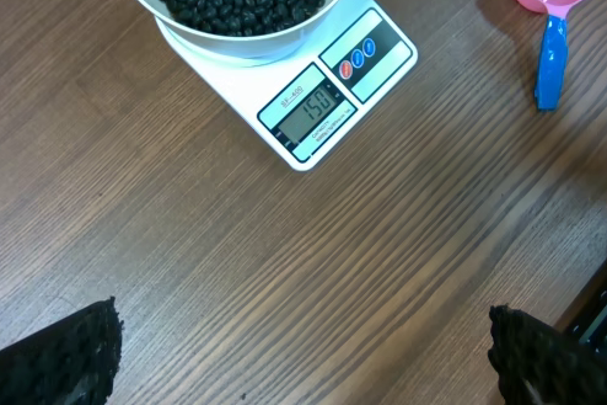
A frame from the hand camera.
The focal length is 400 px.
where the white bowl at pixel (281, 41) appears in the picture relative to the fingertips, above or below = above
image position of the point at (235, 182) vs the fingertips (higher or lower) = higher
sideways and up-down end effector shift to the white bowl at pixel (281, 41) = 22 mm left and 41 mm up
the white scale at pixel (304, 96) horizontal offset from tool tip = 9 mm left
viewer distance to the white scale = 328 mm
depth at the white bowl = 266 mm
